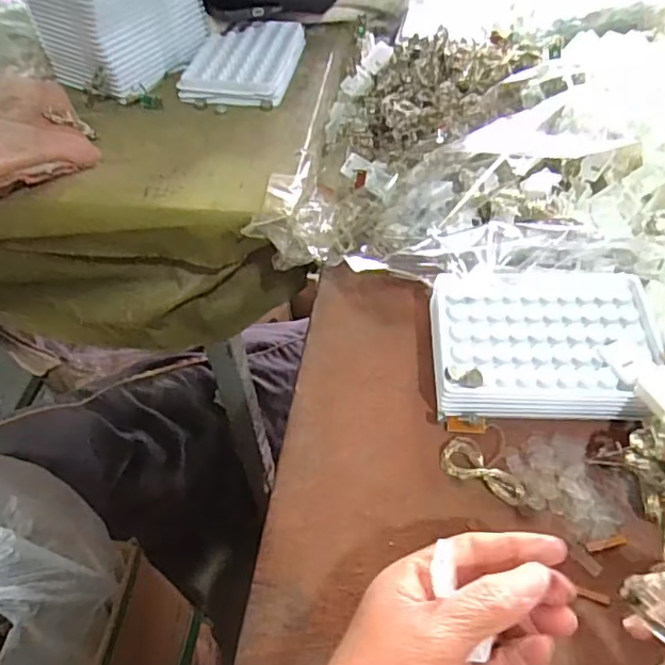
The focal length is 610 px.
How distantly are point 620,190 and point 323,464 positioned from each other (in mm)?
301

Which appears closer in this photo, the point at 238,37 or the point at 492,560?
the point at 492,560

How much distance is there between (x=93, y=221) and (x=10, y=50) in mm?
247

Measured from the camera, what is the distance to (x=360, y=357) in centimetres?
40.3

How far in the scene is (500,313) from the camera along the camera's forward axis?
38.5cm

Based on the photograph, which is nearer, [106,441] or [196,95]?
[196,95]

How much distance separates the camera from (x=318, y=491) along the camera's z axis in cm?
34.4

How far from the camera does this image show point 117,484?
76.4 cm

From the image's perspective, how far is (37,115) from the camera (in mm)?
504

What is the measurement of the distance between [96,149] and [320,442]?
1.012 feet

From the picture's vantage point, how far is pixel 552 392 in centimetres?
35.1

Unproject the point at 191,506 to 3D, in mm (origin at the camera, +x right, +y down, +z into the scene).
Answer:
(-190, 235, 818)

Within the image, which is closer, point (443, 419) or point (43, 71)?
point (443, 419)

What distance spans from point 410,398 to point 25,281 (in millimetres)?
368

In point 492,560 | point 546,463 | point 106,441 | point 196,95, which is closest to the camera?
point 492,560

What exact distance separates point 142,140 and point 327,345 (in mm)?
255

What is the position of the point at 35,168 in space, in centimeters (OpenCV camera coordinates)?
(-22.3, -12.3, 45.6)

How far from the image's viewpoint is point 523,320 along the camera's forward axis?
381mm

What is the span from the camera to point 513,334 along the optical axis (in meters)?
0.374

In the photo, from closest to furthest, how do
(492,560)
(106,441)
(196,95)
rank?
1. (492,560)
2. (196,95)
3. (106,441)

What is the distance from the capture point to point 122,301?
0.540 meters

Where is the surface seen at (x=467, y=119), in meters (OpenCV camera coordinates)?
(0.110, -0.173, 0.494)

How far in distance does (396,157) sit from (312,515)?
1.018ft
